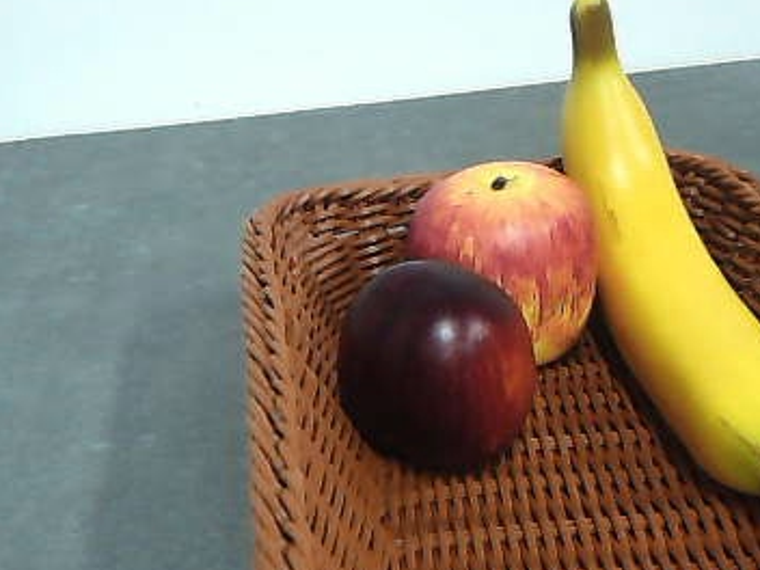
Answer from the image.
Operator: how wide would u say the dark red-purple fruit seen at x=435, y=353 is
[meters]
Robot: 0.064 m
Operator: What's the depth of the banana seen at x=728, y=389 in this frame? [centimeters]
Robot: 29.2 cm
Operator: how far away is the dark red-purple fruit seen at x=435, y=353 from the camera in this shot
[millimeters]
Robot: 296 mm
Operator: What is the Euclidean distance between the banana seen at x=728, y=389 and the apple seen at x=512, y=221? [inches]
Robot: 3.6 in
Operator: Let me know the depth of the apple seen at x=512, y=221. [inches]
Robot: 13.2 in
